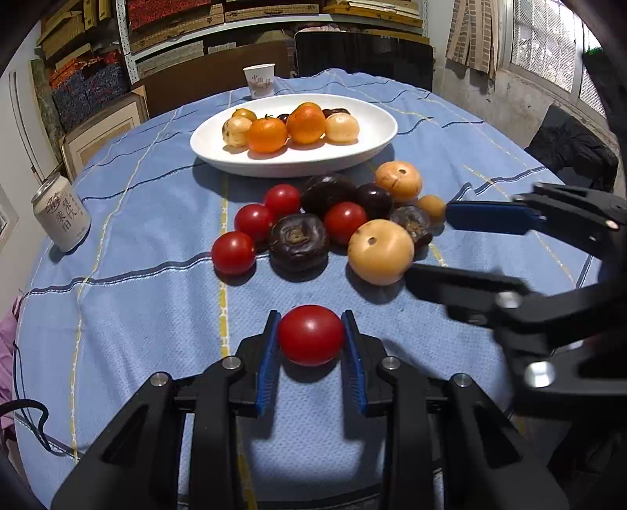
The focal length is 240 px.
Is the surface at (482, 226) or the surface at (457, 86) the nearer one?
the surface at (482, 226)
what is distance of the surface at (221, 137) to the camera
28.2 cm
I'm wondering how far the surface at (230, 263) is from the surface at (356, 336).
9.2 cm
